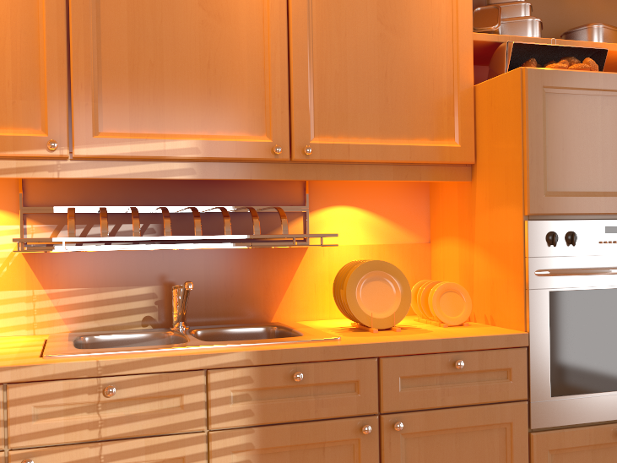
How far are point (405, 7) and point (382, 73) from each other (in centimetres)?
22

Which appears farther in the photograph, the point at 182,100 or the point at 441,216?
the point at 441,216

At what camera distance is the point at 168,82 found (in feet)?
6.77

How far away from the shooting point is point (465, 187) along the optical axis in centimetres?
240

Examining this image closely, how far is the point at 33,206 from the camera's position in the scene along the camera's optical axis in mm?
2249

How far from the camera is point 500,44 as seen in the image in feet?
7.95

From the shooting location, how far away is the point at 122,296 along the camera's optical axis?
91.6 inches

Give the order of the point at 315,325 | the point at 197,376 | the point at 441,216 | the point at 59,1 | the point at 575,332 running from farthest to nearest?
the point at 441,216 > the point at 315,325 > the point at 575,332 > the point at 59,1 > the point at 197,376

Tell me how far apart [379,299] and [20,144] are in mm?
1070

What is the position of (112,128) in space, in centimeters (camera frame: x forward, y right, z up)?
(202, -52, 28)

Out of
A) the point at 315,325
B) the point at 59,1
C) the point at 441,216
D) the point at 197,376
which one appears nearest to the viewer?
the point at 197,376

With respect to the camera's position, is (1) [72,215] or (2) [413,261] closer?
(1) [72,215]

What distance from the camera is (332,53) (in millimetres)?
2206

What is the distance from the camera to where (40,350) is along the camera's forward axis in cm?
191

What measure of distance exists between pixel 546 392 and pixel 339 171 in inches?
34.1

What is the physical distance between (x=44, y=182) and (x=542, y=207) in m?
1.46

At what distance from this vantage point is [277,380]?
1.85 m

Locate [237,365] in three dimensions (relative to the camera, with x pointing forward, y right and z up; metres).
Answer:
(1.82, -0.17, -0.33)

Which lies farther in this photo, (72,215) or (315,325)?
(315,325)

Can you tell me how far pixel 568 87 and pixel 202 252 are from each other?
121 cm

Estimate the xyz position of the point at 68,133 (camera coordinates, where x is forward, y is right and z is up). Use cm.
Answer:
(198, -63, 26)

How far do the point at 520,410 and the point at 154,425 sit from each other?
3.26 ft

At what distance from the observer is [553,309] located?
6.89 feet
